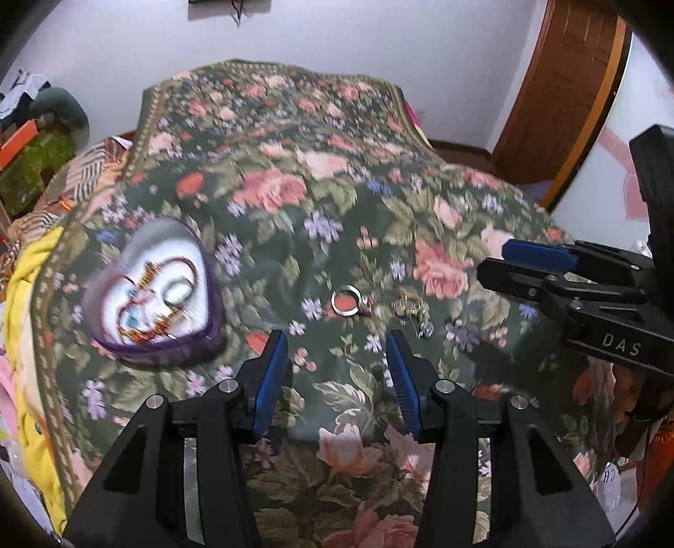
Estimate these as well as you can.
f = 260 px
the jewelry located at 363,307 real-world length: 3.2cm
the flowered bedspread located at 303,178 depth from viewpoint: 22.1cm
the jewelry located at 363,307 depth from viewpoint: 18.1cm
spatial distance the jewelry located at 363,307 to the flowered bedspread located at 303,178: 12.6cm
